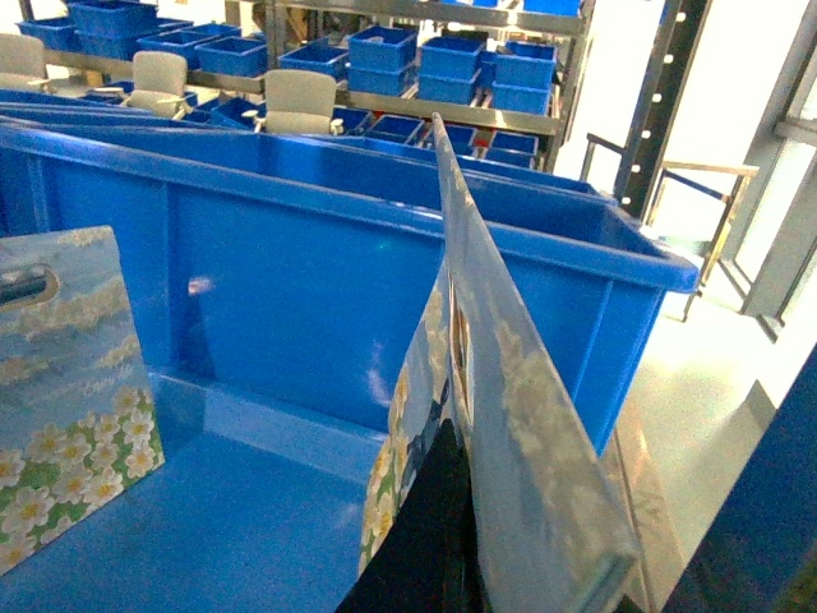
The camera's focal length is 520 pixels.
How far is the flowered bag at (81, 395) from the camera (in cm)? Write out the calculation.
Actual size ≈ 15.7 cm
Edges: (81, 230), (81, 519)
Size in pixels = 519 - 230 = 289 px
Distance = focal length * actual size / size in pixels = 520 * 15.7 / 289 = 28.2 cm
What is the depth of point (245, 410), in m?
0.363
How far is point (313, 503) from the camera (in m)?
0.321
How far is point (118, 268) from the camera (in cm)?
29.0
